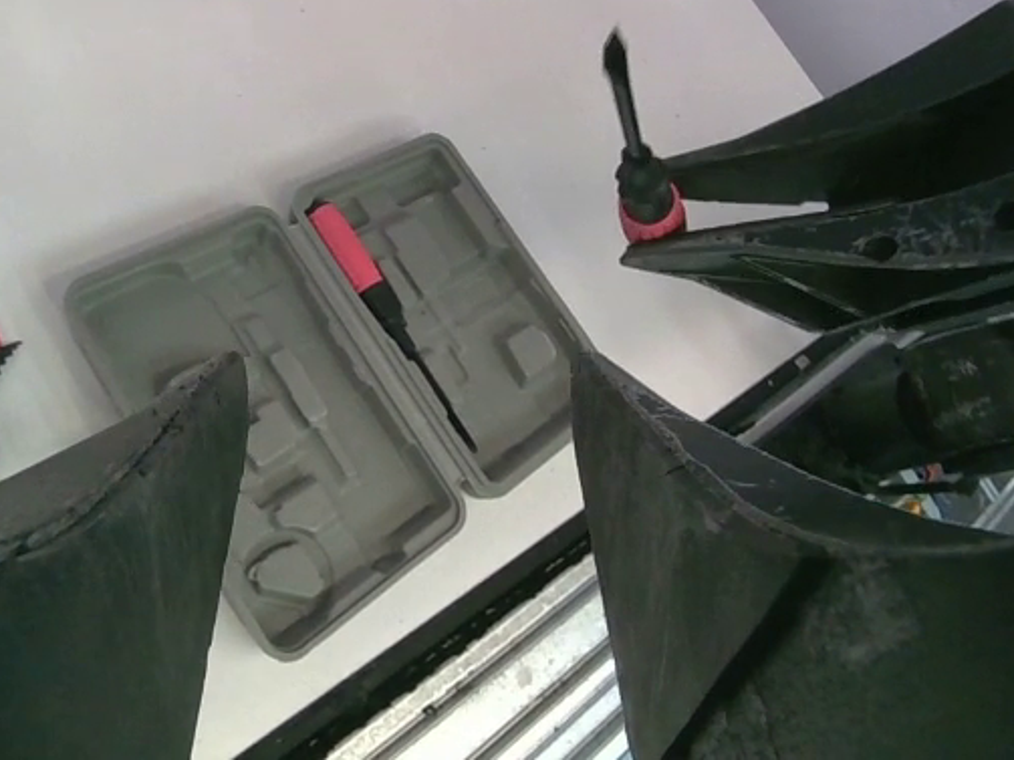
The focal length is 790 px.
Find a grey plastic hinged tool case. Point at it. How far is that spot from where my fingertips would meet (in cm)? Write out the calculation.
Where the fingertips would meet: at (407, 375), depth ≈ 14.9 cm
Grey plastic hinged tool case: at (357, 468), depth ≈ 40.5 cm
Forward = object depth - fingertip depth = 40.5 - 14.9 = 25.6 cm
Right of the fingertips ≈ -2.9 cm
Down from the fingertips ≈ 8.0 cm
Total distance = sqrt(forward^2 + right^2 + down^2) = sqrt(25.6^2 + (-2.9)^2 + 8.0^2) = 27.0 cm
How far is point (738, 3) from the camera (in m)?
0.744
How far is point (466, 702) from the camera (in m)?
0.386
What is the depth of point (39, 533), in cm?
7.1
